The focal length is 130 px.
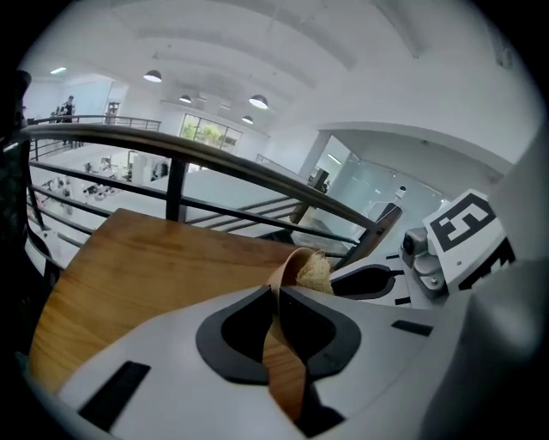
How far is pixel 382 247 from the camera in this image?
2482mm

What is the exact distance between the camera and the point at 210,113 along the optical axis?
4697 millimetres

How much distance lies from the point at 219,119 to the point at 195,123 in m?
1.181

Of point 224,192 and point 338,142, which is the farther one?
point 338,142

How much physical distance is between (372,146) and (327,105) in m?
1.605

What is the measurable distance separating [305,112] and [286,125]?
3.686ft

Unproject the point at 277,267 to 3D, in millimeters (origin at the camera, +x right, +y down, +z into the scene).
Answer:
(18, 179, 481)

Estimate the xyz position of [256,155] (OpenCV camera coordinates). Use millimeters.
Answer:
(-827, -3267, 5990)

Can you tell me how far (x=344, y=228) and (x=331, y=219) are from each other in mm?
555

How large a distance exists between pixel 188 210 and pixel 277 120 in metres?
5.095

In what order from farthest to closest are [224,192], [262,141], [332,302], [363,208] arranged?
[262,141], [363,208], [224,192], [332,302]

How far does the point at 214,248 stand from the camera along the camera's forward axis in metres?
0.422

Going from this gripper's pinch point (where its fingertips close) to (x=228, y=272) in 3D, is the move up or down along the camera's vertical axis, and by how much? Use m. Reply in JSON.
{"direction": "down", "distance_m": 0.105}

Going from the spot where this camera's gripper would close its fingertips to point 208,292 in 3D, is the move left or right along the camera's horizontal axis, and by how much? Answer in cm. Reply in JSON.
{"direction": "left", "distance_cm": 17.5}

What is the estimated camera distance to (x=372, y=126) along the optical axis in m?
1.333

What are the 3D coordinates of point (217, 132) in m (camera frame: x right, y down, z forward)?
(-2.695, -4.309, 5.335)

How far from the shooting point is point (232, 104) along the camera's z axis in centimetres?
434.7

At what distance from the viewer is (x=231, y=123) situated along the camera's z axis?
5.257 metres

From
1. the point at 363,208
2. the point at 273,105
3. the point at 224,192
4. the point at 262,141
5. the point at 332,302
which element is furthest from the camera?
the point at 262,141

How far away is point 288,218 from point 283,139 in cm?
325.1

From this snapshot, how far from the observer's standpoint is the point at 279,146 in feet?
14.427

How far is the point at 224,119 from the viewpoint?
5.044m

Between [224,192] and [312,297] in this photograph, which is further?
[224,192]

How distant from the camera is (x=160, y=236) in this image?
1.139 ft

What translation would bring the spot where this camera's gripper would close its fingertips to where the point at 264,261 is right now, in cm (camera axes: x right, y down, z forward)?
(-3.9, 10.1, 37.0)

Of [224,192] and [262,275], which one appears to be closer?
[262,275]

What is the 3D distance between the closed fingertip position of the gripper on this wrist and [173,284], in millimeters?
315
